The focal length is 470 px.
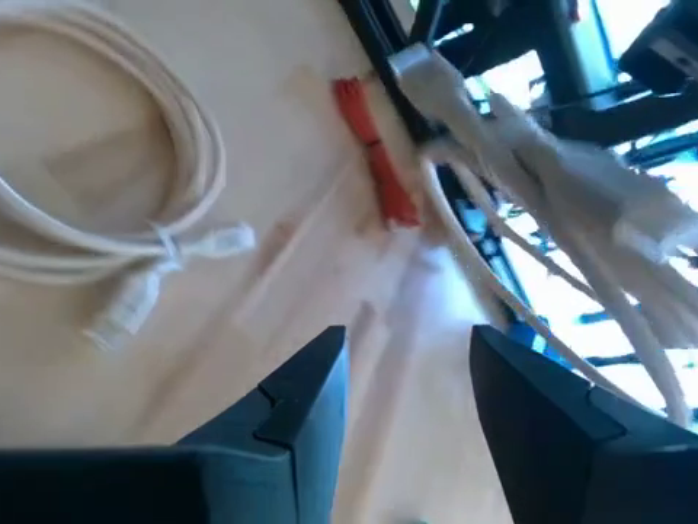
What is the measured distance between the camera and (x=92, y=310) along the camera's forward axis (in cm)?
22.9

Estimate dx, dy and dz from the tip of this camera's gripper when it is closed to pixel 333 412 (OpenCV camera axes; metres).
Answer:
(-0.019, 0.008, -0.024)

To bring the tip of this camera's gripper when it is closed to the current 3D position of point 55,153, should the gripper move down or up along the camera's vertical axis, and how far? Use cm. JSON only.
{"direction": "up", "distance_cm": 7.1}

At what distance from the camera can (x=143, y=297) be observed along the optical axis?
23.8cm

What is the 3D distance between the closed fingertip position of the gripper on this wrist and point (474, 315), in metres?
0.496

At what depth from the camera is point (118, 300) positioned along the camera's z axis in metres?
0.230

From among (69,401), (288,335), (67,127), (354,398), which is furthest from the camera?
(354,398)

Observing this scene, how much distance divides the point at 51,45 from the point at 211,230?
4.62 inches

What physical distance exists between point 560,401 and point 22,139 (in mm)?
247

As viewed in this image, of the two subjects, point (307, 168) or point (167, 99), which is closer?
point (167, 99)

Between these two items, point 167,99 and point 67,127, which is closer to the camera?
point 67,127

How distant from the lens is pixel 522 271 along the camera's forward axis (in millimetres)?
689

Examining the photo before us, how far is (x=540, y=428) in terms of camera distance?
0.234 feet

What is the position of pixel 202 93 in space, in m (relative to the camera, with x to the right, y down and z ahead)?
(-0.094, -0.108, 0.309)

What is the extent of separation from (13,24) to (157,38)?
7.9cm

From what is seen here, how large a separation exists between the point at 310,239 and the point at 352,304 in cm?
6.7

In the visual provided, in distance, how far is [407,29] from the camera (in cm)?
51.8

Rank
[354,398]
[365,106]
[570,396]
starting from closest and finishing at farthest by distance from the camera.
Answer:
[570,396]
[354,398]
[365,106]

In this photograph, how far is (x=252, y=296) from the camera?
0.308 metres

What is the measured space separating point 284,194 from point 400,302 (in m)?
0.166

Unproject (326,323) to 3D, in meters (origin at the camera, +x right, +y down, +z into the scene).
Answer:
(-0.016, 0.047, 0.360)

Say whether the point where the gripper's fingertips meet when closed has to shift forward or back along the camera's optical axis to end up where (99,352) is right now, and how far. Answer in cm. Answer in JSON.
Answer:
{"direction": "forward", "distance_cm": 11.9}

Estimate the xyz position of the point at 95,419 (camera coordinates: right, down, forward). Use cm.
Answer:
(-11.6, 7.2, 22.0)

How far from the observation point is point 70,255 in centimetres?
22.0

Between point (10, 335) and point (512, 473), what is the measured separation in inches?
8.17

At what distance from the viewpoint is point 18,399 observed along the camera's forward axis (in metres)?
0.199

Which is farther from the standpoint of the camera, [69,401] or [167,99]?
[167,99]
